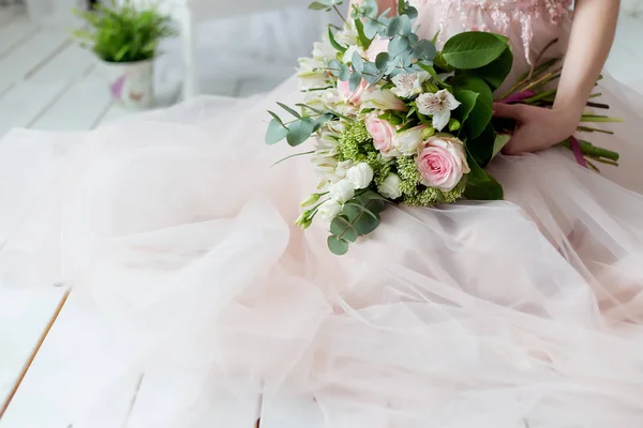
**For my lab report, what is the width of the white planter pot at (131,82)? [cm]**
12.1 cm.

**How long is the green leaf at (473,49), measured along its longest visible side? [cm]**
8.2 cm.

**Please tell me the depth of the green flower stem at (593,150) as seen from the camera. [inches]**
57.4 in.

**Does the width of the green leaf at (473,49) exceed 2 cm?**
Yes.

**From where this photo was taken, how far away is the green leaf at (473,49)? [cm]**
124.9 cm.

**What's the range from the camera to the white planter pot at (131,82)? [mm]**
2219 mm.

